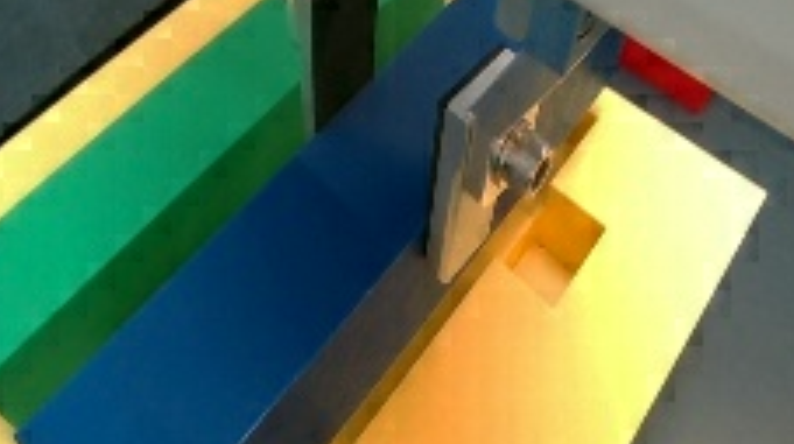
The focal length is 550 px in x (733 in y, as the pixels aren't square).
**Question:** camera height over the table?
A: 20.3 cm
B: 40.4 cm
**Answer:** A

